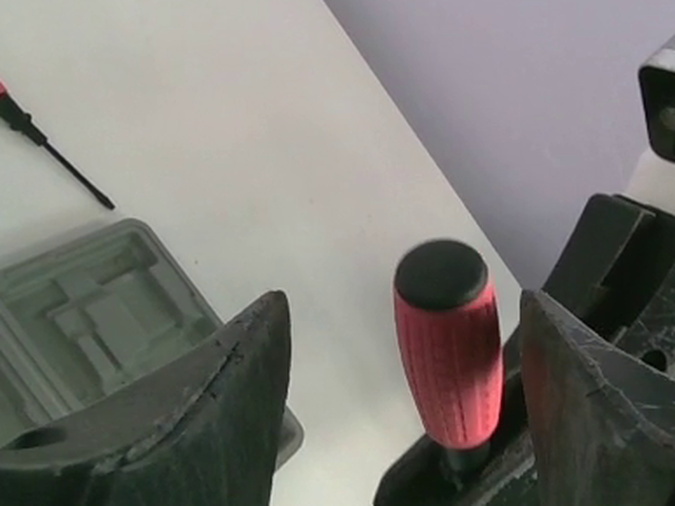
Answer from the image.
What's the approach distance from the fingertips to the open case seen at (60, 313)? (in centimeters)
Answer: 14.9 cm.
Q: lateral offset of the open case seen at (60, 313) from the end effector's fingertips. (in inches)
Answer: Around 8.6 in left.
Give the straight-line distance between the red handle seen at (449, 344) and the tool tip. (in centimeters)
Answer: roughly 1.7 cm
